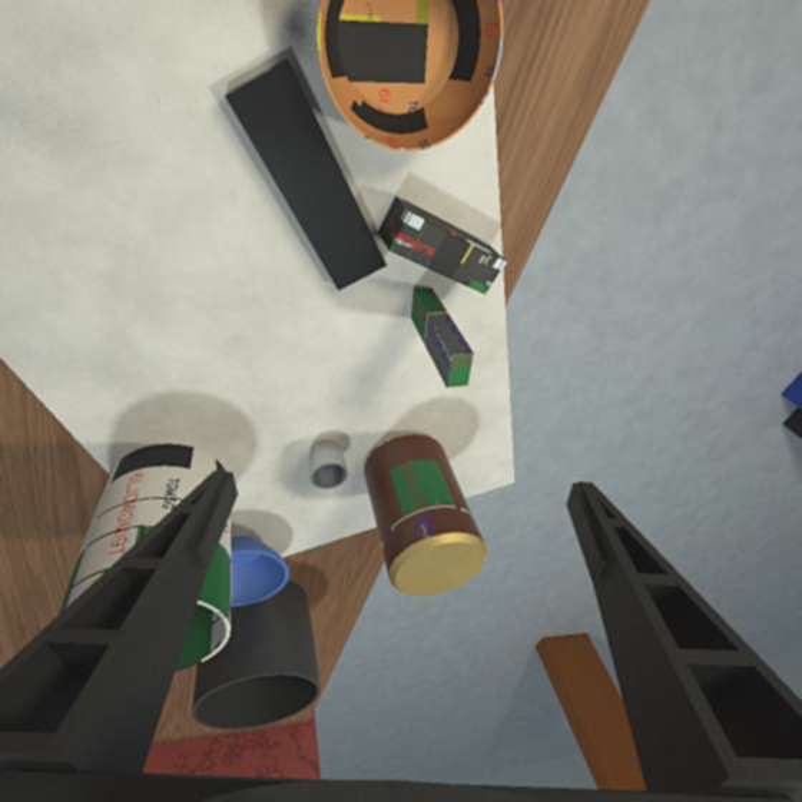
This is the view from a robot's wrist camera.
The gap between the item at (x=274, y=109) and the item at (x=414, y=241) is 4 mm.
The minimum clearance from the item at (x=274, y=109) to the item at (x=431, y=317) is 30 mm.
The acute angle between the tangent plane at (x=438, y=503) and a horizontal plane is 90°.
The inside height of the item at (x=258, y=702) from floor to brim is 89 mm.
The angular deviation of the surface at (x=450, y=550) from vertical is 90°.
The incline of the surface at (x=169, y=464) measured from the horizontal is 86°.
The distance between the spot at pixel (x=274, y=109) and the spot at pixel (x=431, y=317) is 135 mm.
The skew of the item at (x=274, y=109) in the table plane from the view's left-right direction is 67°.
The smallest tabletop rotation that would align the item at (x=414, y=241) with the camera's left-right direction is 29°.
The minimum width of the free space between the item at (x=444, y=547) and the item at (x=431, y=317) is 107 mm.
